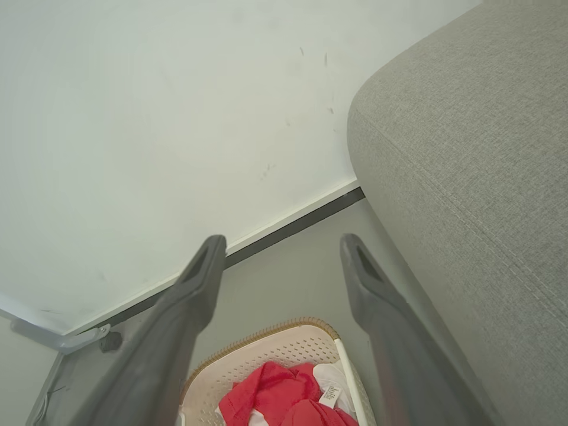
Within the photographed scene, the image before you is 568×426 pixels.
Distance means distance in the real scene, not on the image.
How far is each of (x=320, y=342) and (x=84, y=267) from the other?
0.711 metres

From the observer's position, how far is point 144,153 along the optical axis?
0.626m

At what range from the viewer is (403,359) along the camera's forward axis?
6.0cm

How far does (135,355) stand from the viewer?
63mm

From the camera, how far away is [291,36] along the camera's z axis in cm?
52.8

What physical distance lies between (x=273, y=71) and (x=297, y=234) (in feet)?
1.331

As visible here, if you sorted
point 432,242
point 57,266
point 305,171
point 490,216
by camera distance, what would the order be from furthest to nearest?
point 57,266 → point 305,171 → point 432,242 → point 490,216

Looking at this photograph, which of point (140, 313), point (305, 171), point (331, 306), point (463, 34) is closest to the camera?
point (463, 34)

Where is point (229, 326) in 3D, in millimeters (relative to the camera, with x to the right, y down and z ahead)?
(-139, 287, 703)

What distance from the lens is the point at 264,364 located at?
1.558ft

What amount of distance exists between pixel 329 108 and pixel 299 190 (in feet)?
0.671

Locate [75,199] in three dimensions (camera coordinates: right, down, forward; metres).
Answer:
(-0.485, -0.032, 0.671)

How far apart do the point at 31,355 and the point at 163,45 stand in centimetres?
93.7

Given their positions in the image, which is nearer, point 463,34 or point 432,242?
point 432,242

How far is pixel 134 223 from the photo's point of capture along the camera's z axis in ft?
2.380

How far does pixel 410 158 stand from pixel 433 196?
2.24 inches

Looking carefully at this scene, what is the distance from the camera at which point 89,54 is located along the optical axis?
20.17 inches

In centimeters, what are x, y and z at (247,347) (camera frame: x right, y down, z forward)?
(-6.2, 22.5, 46.4)

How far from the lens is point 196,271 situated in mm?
92

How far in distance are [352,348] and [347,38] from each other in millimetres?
571

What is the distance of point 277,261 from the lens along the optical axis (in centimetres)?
76.6

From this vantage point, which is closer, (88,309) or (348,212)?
(348,212)

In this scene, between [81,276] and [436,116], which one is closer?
[436,116]
